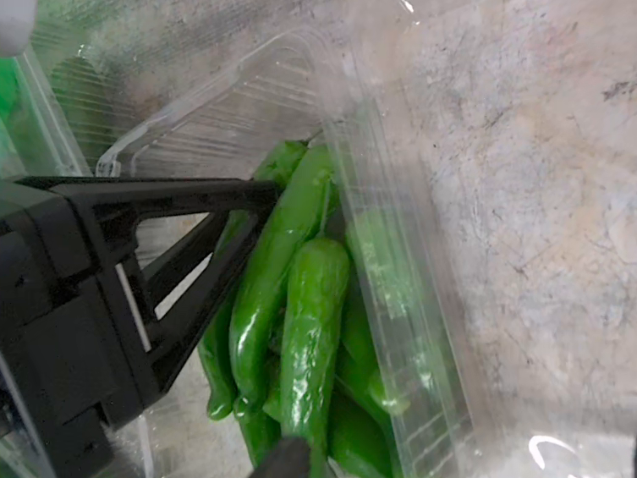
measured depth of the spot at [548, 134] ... 188 millimetres.
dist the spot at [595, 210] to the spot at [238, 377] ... 137 millimetres.
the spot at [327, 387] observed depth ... 209 millimetres.
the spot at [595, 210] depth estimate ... 178 millimetres.
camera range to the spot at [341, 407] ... 215 millimetres.
